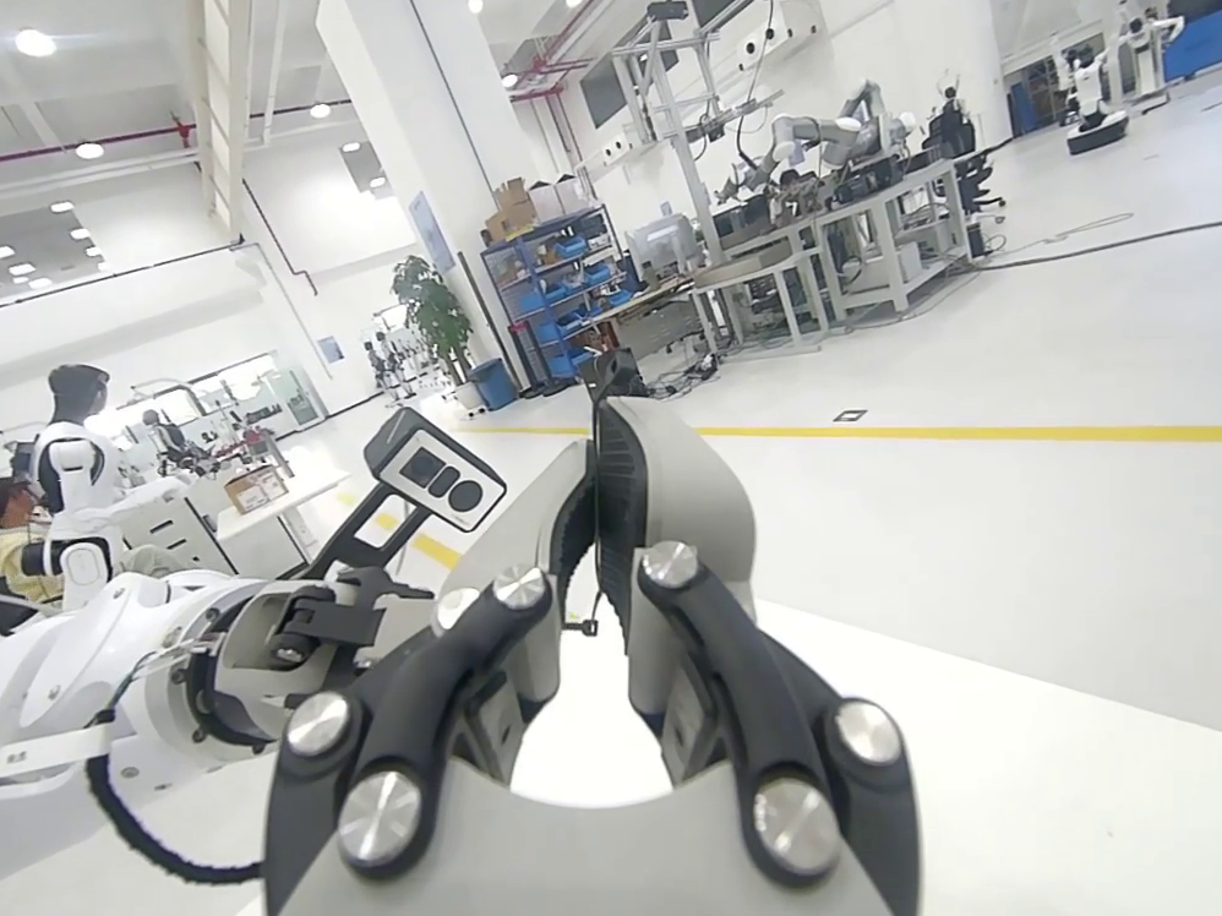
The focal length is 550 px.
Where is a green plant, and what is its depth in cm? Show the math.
Pixel: (434, 312)
Edge pixels: (398, 265), (471, 365)
Span in the image = sqrt((471 - 398)^2 + (365 - 265)^2) = 124 px
Real span: about 124.5 cm
Distance = focal length * real span / span in the image = 550 * 124.5 / 124 = 552.2 cm
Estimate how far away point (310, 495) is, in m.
2.541
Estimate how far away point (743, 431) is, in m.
2.936
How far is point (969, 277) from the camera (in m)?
3.841
